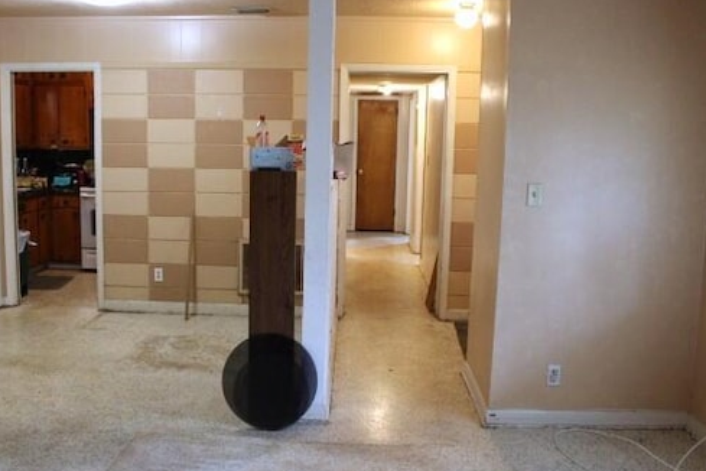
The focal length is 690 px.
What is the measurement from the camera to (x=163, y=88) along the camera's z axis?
5.43 meters

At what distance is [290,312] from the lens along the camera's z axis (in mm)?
3409

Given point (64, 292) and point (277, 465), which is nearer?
point (277, 465)

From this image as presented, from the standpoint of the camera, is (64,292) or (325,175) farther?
(64,292)

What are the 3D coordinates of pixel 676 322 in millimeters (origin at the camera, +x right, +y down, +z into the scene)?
(1635, 443, 3568)

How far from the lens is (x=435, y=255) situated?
20.1ft

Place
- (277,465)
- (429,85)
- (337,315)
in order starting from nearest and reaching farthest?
(277,465)
(337,315)
(429,85)

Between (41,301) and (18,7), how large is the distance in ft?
7.98

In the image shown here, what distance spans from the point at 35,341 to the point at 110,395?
4.18 feet

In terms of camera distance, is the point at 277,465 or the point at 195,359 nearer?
the point at 277,465

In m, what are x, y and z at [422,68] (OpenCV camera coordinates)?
(0.53, -1.28, 5.35)

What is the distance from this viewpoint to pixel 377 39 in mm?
5315

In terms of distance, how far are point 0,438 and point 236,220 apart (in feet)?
8.79

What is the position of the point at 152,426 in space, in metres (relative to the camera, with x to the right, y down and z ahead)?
(-1.01, 0.97, 3.42)

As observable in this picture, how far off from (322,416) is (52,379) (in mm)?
1700

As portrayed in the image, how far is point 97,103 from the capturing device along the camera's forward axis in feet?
17.9

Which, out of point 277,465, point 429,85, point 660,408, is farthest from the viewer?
point 429,85

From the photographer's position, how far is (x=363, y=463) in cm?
311

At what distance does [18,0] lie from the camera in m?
4.67

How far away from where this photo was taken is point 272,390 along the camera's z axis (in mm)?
3426

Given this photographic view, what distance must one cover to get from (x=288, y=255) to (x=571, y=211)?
1.42m

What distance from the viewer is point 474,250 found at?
417 cm

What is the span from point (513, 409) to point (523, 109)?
5.00 feet
